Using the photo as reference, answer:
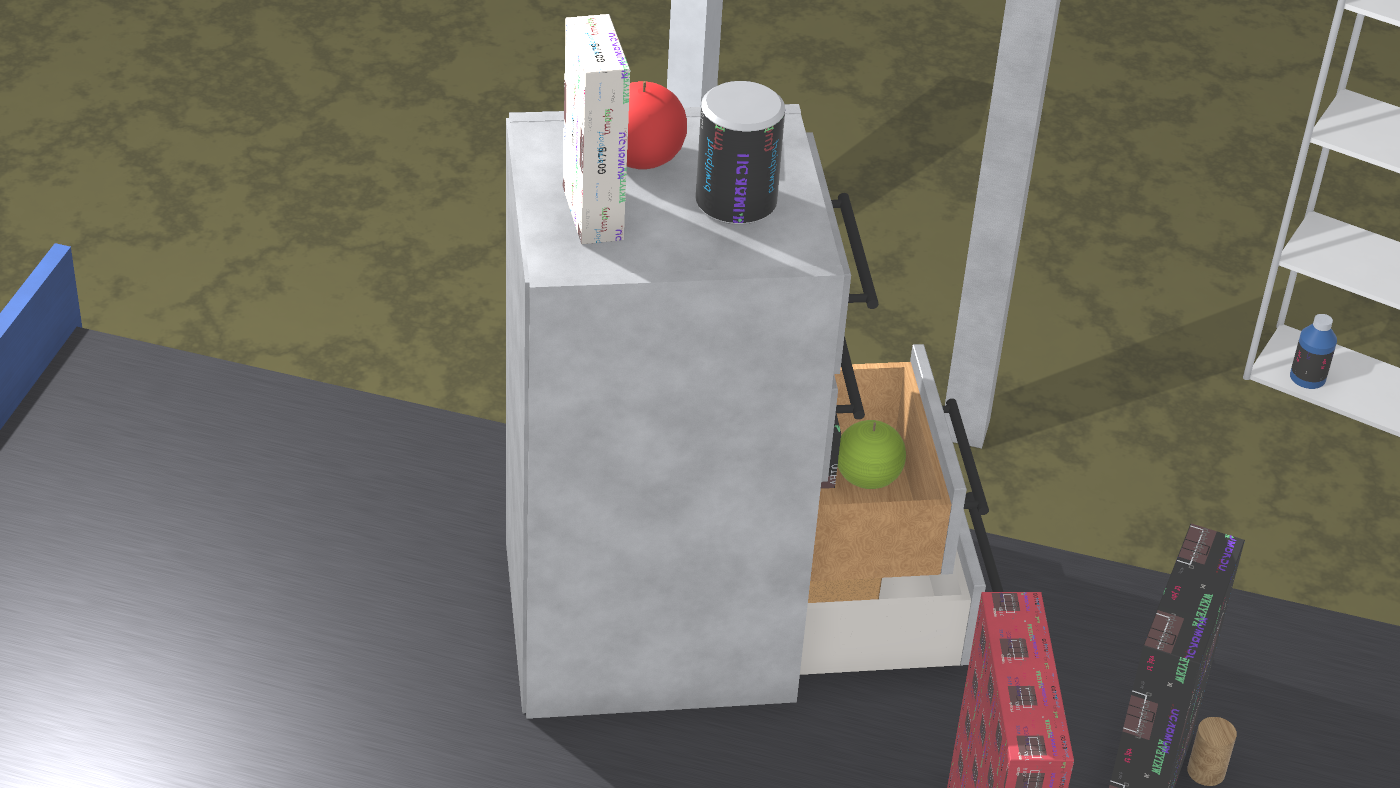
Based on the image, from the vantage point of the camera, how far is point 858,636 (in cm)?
258.3

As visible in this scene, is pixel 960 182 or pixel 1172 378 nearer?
pixel 1172 378

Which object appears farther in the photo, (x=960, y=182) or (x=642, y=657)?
(x=960, y=182)

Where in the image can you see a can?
(739, 152)

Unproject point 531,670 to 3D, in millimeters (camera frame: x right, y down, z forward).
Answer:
(-167, 274, 2521)

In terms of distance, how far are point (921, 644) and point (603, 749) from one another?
0.343 m

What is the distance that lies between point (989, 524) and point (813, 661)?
1489mm

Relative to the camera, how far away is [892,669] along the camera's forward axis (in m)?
2.643

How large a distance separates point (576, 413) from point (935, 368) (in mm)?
2091

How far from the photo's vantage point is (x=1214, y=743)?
8.225ft

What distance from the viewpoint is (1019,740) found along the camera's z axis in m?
2.201

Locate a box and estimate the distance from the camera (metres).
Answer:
[1177,661], 2.292 metres

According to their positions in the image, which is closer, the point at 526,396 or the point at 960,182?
the point at 526,396

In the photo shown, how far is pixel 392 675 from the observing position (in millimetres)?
2602

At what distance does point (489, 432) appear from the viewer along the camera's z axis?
2886mm

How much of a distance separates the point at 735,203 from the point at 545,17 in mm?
2903

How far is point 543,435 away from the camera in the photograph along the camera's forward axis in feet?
7.597

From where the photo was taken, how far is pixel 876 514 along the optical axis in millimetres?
2471

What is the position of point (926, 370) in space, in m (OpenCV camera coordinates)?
(0.230, -0.024, 2.590)
